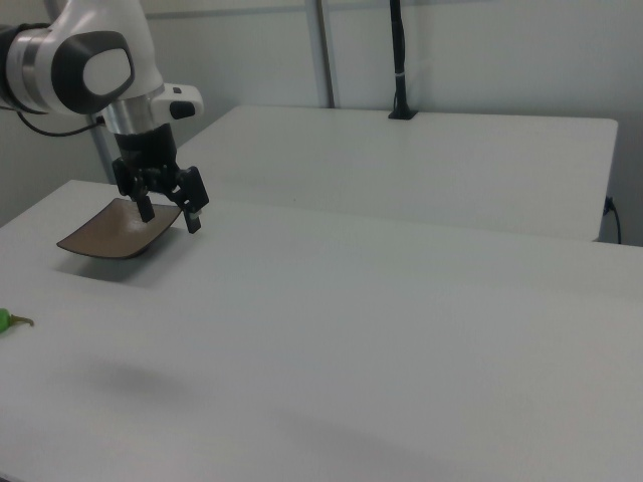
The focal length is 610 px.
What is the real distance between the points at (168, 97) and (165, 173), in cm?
10.9
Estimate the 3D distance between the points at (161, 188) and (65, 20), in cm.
25.5
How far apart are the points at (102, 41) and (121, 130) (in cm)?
13.2
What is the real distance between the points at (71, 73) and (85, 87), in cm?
2.0
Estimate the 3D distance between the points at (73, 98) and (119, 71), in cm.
6.4
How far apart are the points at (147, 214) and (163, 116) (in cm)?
19.4
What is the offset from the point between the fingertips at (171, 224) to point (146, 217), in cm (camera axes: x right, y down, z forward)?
-4.2, -1.1, 1.1
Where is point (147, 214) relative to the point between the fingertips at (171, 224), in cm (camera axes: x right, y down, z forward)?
-4.0, -1.6, 1.2
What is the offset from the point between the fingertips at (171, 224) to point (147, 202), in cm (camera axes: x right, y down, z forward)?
-3.9, -3.4, 0.7
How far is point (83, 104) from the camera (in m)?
0.693
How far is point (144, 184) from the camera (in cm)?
88.6
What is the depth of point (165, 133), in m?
0.831
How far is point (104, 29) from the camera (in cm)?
70.9
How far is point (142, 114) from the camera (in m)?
0.789
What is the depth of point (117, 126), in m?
0.796
